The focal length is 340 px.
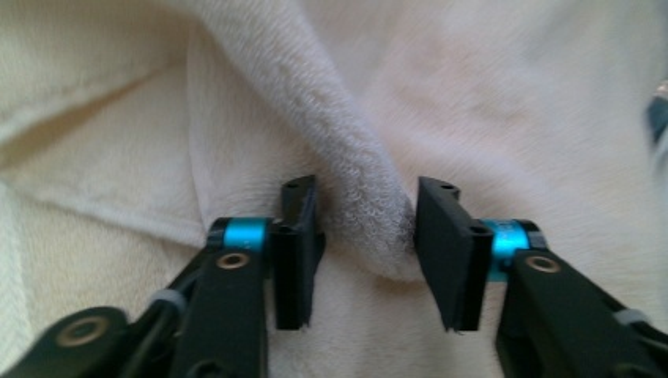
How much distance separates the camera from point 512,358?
68 millimetres

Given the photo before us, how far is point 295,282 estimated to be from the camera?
0.08 m

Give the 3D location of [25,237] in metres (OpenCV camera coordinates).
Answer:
(-0.089, 0.014, 0.097)

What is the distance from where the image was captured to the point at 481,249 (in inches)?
2.82

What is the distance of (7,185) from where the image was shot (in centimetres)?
10.4

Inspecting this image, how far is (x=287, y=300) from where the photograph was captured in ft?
0.26

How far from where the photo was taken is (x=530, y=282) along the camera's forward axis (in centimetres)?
6.4

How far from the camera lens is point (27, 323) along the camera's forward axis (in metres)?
0.10

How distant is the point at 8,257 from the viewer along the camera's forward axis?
11.5 cm

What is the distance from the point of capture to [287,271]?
76mm
